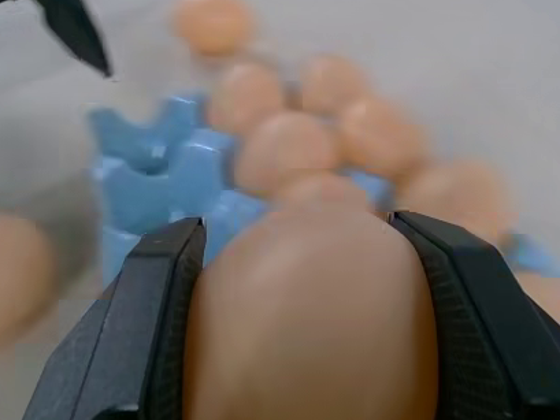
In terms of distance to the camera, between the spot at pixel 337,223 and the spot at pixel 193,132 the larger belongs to the spot at pixel 193,132.
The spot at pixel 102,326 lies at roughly 6.6cm from the camera.
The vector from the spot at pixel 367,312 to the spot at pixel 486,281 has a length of 1.6cm.
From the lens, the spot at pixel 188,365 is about 7.3cm away.
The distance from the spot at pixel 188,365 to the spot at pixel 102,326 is 1.4cm.
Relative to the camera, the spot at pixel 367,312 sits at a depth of 7.2cm.
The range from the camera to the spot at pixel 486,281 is 7.1cm.
